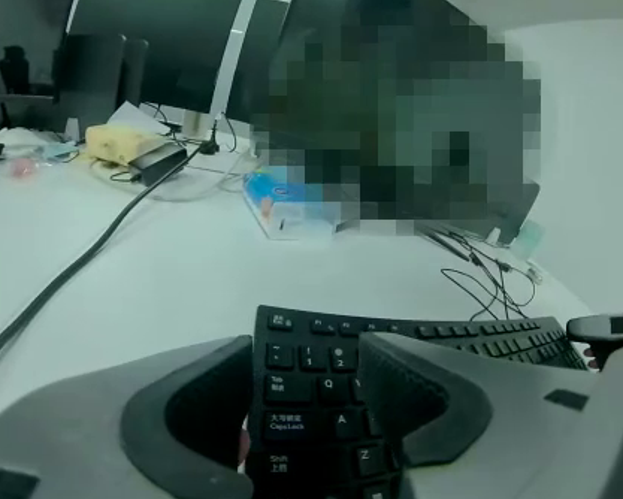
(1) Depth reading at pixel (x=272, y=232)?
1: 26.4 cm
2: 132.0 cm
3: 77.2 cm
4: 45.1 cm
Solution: 1: 26.4 cm
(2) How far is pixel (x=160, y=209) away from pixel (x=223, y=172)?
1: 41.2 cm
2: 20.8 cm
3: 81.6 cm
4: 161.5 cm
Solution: 2: 20.8 cm
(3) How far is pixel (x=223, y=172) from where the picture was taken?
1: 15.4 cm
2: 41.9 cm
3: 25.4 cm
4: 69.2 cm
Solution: 2: 41.9 cm
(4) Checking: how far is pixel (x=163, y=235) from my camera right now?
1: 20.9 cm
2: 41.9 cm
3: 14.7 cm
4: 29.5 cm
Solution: 1: 20.9 cm
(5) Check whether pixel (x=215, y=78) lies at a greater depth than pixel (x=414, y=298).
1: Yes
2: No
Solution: 1: Yes
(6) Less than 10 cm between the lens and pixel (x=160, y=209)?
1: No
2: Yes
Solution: 1: No
